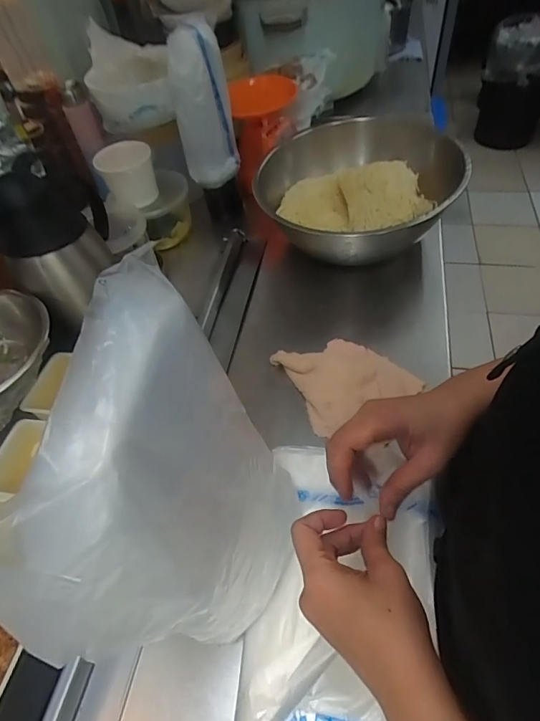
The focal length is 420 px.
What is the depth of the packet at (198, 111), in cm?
68.8
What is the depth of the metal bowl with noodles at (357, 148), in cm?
68.9
